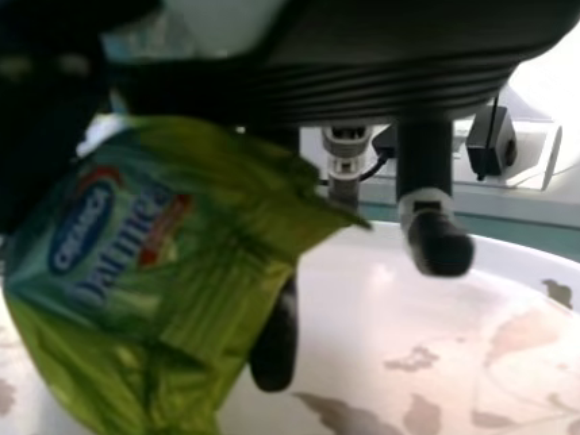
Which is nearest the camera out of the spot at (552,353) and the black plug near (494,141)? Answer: the spot at (552,353)
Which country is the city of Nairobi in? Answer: Nairobi is in Kenya.
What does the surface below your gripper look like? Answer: It is a white, rounded surface with brownish-grey patches on it.
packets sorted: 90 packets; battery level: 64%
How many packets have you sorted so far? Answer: I have sorted 90 packets so far.
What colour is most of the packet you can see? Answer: Yellowish green.
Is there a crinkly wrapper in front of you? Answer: Yes, there is a crinkly wrapper in view.
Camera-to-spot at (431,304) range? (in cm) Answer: 17.5 cm
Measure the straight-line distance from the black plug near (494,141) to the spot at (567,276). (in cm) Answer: 27.8 cm
